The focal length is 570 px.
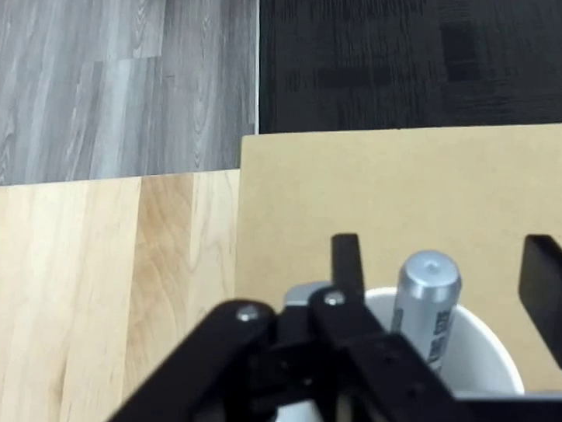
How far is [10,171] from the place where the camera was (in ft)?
4.938

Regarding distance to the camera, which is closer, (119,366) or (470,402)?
(470,402)

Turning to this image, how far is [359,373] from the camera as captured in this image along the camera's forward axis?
0.302ft

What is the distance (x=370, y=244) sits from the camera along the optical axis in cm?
32.5

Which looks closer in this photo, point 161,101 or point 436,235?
point 436,235

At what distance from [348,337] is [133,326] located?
0.340 m

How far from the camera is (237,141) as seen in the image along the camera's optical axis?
1439 millimetres

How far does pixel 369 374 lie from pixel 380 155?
0.267 metres

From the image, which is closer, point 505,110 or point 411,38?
point 505,110

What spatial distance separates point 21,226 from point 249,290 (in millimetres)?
229

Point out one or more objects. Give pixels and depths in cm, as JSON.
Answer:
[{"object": "cup", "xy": [488, 358], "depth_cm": 19.7}]

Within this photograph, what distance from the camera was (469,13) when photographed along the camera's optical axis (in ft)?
4.860

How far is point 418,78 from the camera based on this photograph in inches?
56.36

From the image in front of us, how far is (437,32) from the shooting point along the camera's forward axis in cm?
147.3

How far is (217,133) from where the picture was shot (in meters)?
1.456

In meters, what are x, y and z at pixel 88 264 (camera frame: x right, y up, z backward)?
(-0.142, -0.040, -0.442)

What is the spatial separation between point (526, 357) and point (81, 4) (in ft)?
5.492

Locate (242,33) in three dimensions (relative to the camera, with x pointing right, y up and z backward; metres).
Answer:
(-0.101, 0.477, -1.554)
